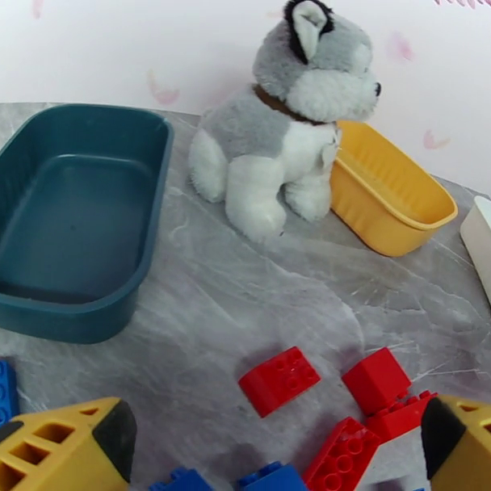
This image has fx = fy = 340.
Can you tell me whether moving the gripper 0.08 m forward would bring its fingertips beyond the red lego at column 286, row 375? No
Could you check if the teal tray at column 64, row 205 is to the left or right of the plush husky in this image? left
In comparison with the red lego at column 286, row 375, is the teal tray at column 64, row 205 positioned left or right in the photo? left
If the robot picked up the red lego at column 286, row 375 and carried it over to the teal tray at column 64, row 205, would it move up or down in the image? up
Toward the red lego at column 286, row 375 in the image: is the plush husky moved up or down? down
